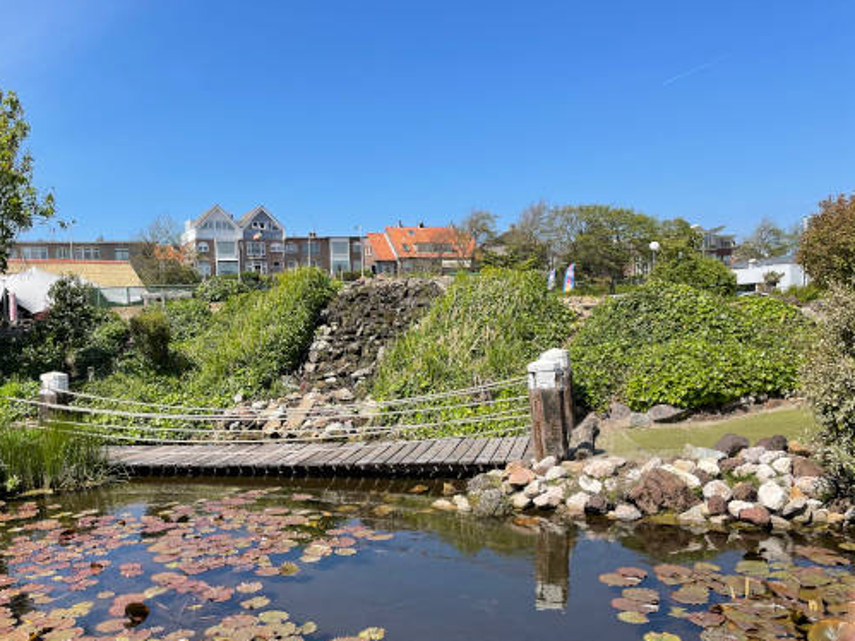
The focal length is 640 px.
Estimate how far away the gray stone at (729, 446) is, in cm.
725.4
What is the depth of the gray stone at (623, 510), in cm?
651.4
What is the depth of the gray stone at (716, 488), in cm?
642.2
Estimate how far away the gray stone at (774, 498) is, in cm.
606.1
